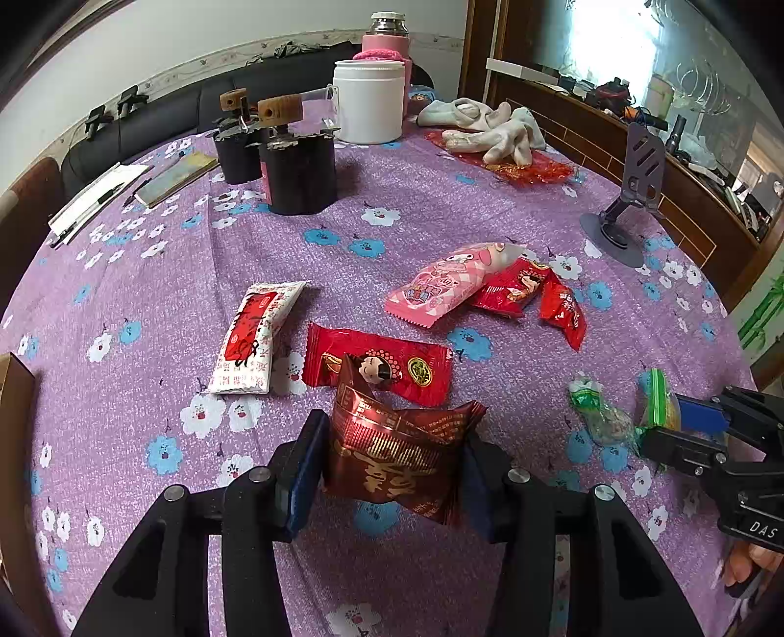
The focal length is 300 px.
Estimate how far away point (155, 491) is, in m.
0.097
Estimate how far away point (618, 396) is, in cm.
13.5
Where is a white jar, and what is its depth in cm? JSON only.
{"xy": [371, 87], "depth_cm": 24.0}
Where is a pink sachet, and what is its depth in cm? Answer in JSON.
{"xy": [447, 281], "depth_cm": 14.6}
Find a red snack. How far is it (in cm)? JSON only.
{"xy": [412, 370], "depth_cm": 12.7}
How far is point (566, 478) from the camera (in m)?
0.111
